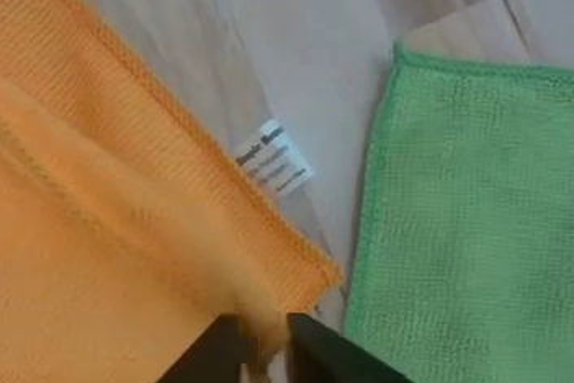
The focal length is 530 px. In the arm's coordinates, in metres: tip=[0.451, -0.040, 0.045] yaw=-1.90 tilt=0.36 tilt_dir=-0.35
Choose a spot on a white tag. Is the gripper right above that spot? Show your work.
White tag: at (275, 161)
Spot straight below the gripper: (241, 301)
Gap right in the picture ≈ 0.011 m
Gap up in the picture ≈ 0.044 m
Picture right, in the arm's axes = (cos(yaw), sin(yaw)) = (cos(-1.90), sin(-1.90)) = (-0.323, -0.946)
Picture up, in the arm's axes = (-sin(yaw), cos(yaw)) = (0.946, -0.323)
Move = gap right * picture right + gap up * picture up = 0.011 * (-0.323, -0.946) + 0.044 * (0.946, -0.323) = (0.038, -0.025) m
Goal = tip + move = (0.451, -0.040) + (0.038, -0.025) = (0.489, -0.065) m
Distance to move = sqrt(0.038^2 + (-0.025)^2) = 0.045 m
Lined up (within 0.02 m)? 0.045 >= 0.02, so no
